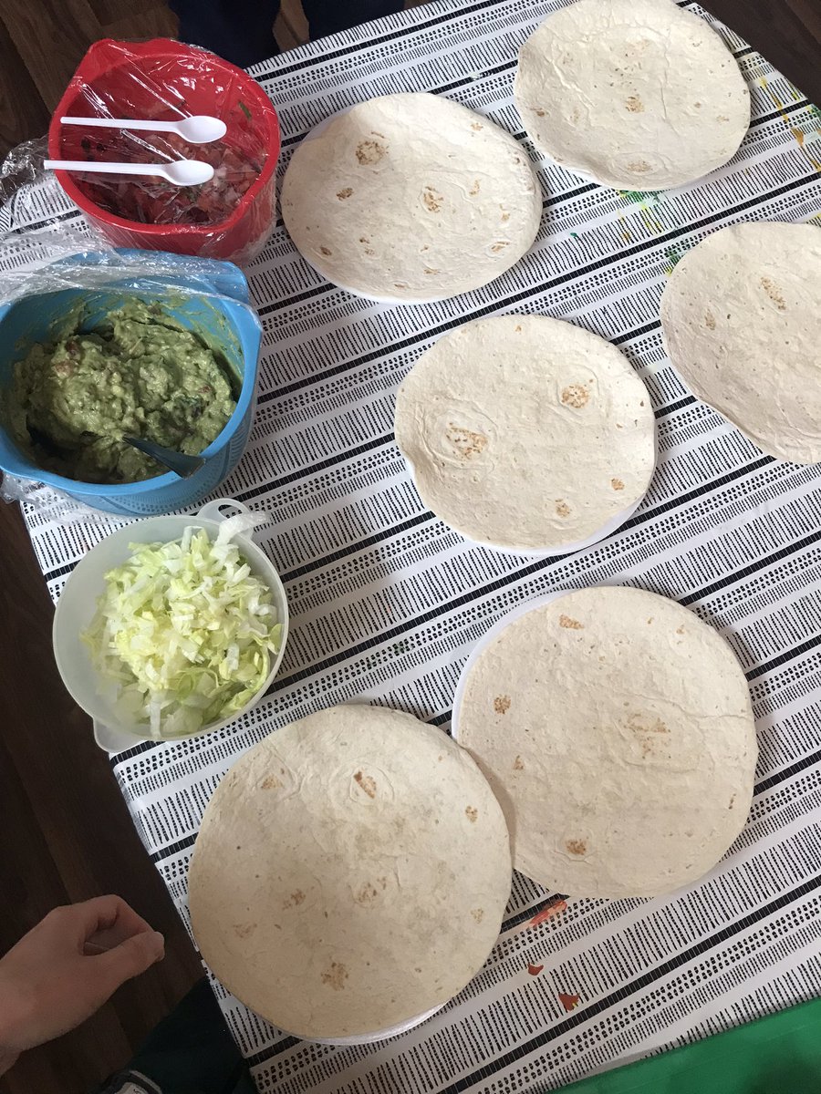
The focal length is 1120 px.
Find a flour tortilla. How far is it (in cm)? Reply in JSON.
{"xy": [349, 873], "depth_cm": 85.7}
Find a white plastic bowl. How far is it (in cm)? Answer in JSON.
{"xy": [94, 587], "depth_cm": 86.3}
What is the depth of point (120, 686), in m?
0.843
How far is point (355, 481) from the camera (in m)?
0.990
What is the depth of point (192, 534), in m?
0.878
